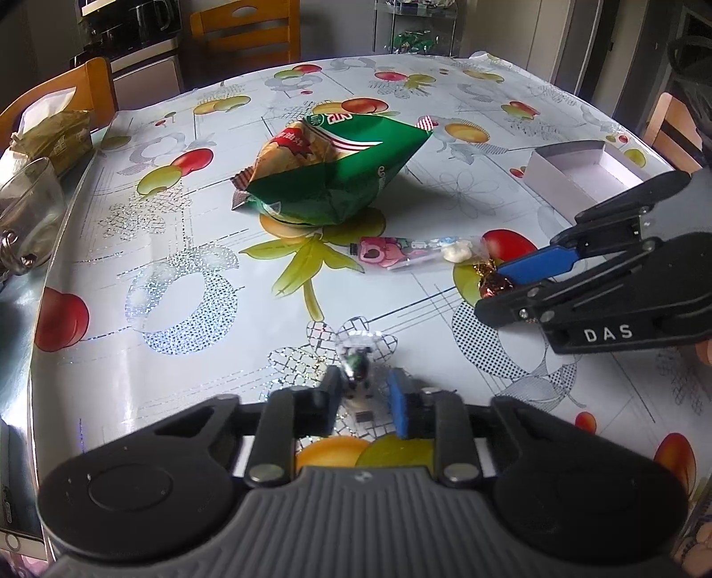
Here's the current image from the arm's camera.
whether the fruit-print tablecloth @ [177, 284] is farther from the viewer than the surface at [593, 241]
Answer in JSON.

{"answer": true}

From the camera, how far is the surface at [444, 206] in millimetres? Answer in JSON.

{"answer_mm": 266}

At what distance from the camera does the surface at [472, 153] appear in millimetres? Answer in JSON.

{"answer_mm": 324}

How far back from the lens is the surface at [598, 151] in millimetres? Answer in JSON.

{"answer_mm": 330}

